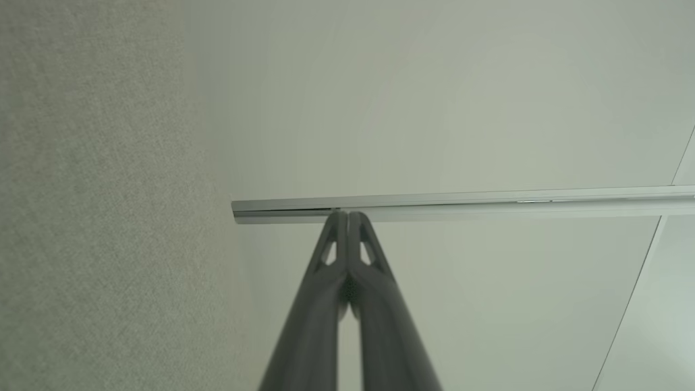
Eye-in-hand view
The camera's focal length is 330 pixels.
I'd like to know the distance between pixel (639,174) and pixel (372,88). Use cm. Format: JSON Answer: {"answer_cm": 62.0}
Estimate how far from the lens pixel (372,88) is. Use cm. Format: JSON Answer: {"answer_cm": 65.4}
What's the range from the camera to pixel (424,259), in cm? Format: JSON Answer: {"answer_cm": 81.0}
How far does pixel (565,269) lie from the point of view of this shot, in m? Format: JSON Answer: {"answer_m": 0.805}
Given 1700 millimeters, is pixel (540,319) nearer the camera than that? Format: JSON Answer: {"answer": true}
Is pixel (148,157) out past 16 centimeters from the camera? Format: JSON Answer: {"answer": true}
